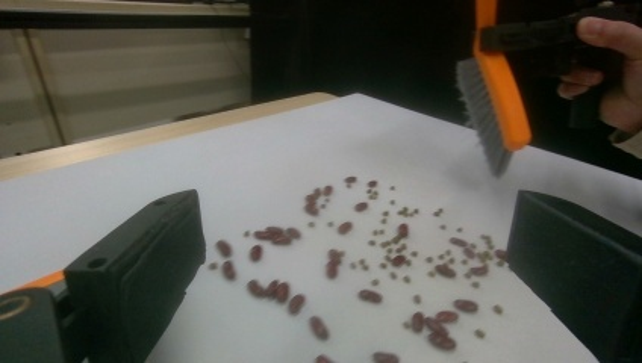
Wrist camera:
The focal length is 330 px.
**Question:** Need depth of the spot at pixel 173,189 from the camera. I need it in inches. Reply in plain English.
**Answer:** The estimated depth of the spot at pixel 173,189 from the camera is 12.7 in.

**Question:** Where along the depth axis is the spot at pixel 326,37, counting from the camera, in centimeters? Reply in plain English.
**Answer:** The spot at pixel 326,37 lies at roughly 132.8 cm from the camera.

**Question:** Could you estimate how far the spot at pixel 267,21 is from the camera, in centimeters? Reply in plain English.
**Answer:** The distance between the lens and the spot at pixel 267,21 is 139.2 cm.

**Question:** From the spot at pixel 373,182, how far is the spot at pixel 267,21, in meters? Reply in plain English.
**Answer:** Going straight from the spot at pixel 373,182 to the spot at pixel 267,21 covers 1.264 m.

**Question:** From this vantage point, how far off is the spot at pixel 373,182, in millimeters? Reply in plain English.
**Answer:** The range from the camera to the spot at pixel 373,182 is 365 mm.

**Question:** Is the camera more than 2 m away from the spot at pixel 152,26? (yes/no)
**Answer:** no

